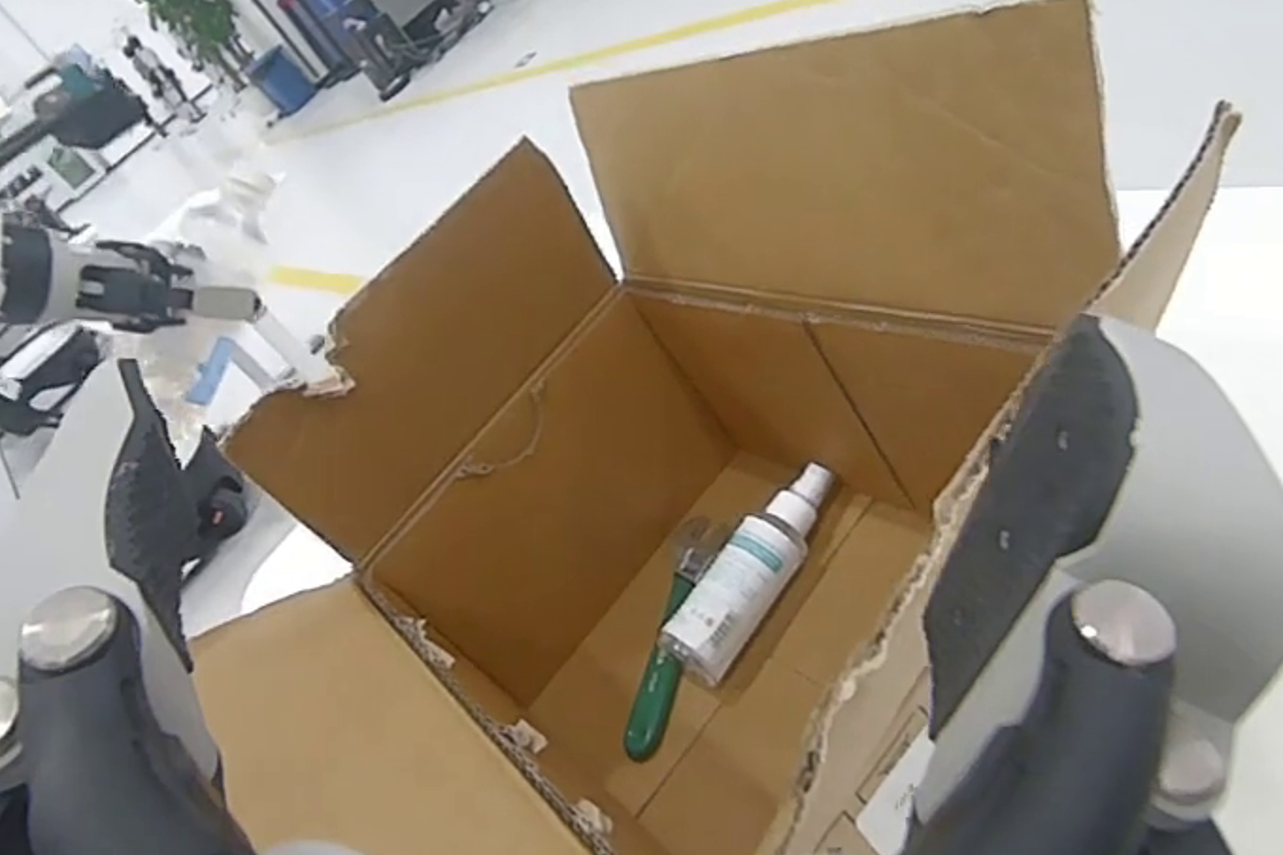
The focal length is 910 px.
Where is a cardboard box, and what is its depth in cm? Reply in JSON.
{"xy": [857, 236], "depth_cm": 38.0}
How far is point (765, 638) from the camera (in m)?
0.500
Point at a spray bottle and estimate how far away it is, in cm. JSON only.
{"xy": [765, 548], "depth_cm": 49.8}
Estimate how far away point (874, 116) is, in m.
0.341
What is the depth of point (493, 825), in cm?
30.9
